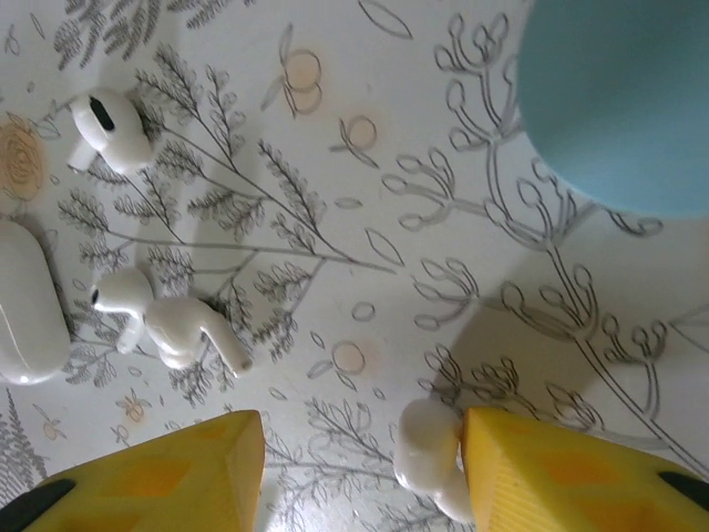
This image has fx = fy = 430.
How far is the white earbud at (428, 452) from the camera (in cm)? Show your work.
Real size: about 2.2 cm
Endpoints: (422, 398), (434, 501)
Size in pixels = sqrt((434 - 422)^2 + (501 - 398)^2) = 104 px
Distance = focal length * real size / size in pixels = 430 * 2.2 / 104 = 9.1 cm
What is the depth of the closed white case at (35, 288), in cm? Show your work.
Real size: about 5.1 cm
Endpoints: (35, 238), (35, 382)
Size in pixels = 382 - 238 = 144 px
Distance = focal length * real size / size in pixels = 430 * 5.1 / 144 = 15.2 cm
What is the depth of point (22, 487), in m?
0.211
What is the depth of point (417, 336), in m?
0.101
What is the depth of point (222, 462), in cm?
7.0
